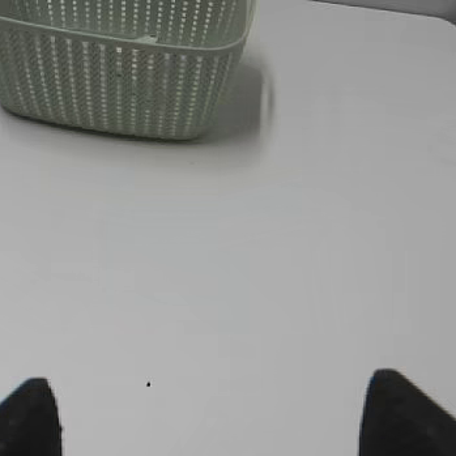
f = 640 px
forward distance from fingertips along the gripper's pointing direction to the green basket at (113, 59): 35.8 centimetres.
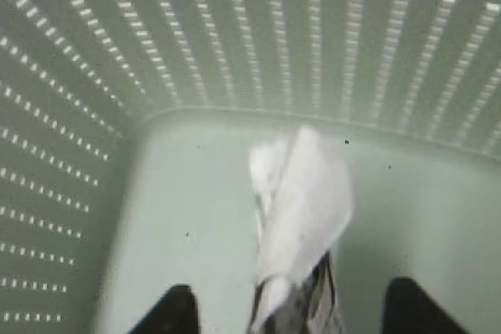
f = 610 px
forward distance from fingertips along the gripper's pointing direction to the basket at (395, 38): 6.8 centimetres.
